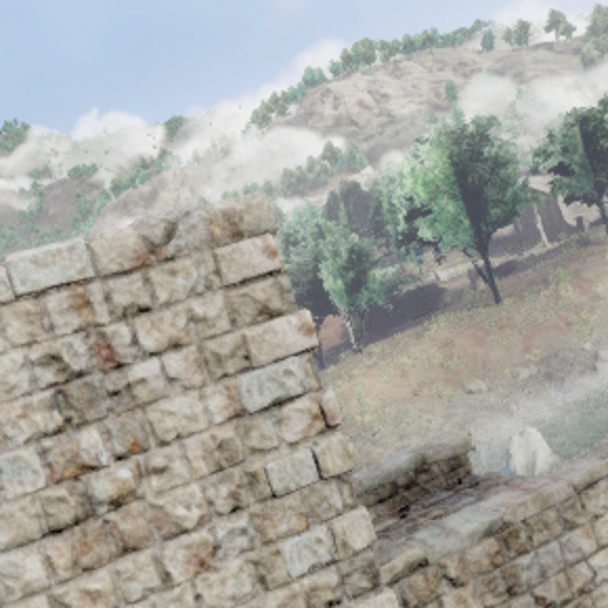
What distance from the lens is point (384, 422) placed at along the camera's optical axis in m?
38.7

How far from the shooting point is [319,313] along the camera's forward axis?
5065cm

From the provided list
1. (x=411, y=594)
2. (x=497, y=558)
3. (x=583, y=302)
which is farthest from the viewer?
(x=583, y=302)

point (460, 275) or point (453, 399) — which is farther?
point (460, 275)

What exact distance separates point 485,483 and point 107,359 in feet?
28.2

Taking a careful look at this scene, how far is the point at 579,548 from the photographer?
32.1ft

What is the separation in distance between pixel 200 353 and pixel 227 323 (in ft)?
1.34

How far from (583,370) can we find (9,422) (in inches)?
1529

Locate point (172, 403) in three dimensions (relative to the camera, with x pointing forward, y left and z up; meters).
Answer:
(6.21, 1.27, -0.96)

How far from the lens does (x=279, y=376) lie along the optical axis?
6698 mm

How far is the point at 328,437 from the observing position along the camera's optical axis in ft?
22.7

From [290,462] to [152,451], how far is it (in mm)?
1403

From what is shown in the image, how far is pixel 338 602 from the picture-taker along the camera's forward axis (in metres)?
6.78

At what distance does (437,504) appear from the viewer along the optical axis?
12.1 m

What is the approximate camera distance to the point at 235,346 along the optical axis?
6586 mm

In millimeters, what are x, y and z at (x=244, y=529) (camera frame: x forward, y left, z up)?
(6399, 610, -2180)

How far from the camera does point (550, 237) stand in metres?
72.2

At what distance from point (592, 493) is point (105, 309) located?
24.1ft

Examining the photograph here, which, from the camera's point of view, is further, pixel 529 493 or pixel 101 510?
pixel 529 493

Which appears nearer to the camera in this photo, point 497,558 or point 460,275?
point 497,558

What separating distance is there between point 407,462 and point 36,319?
27.4 ft

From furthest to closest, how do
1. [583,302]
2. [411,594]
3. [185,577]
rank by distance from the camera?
[583,302] > [411,594] > [185,577]

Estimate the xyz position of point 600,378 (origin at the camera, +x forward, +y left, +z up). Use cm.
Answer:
(3893, -1494, -404)
